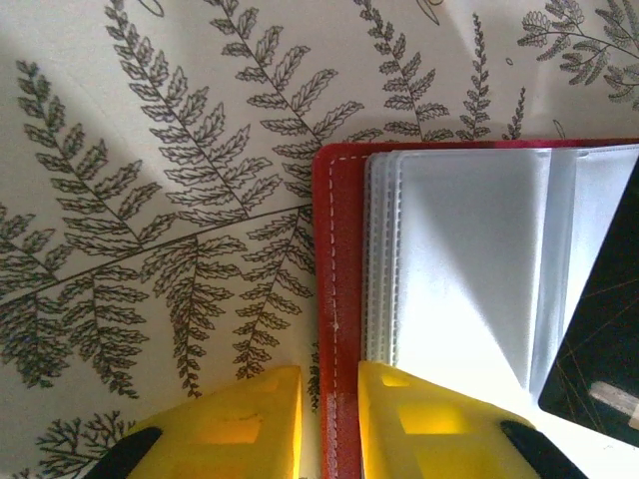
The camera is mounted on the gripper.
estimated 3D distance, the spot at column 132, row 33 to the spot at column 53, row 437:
74 millimetres
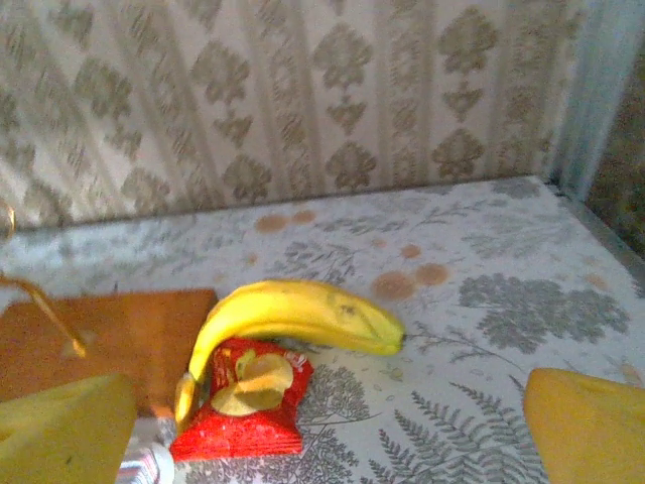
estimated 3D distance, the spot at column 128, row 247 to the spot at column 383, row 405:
357 millimetres
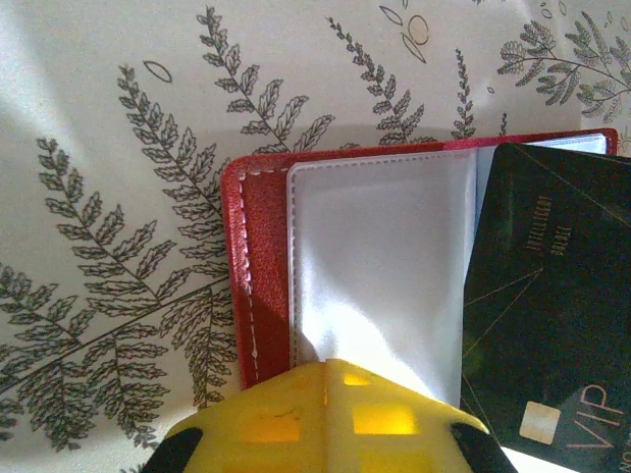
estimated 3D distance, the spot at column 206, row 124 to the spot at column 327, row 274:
40 millimetres
